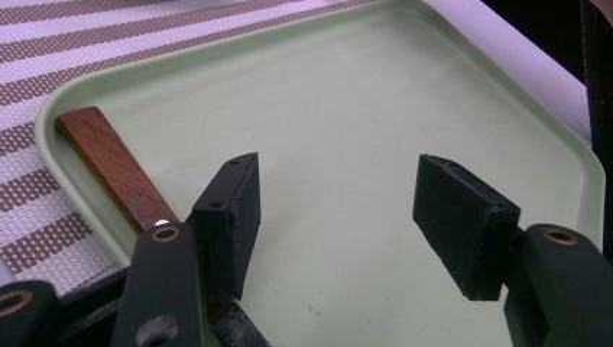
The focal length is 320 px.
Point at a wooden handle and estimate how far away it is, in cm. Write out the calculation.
Location: (112, 166)
Endpoints: (100, 181), (132, 157)
Size in the image = √((132 − 100)² + (181 − 157)²) = 40 px
True size ≈ 1.4 cm
Depth = focal length × true size ÷ size in the image = 320 × 1.4 ÷ 40 = 11.2 cm
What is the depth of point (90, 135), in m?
0.12
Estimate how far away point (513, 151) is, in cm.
27.5
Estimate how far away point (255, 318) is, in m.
0.12
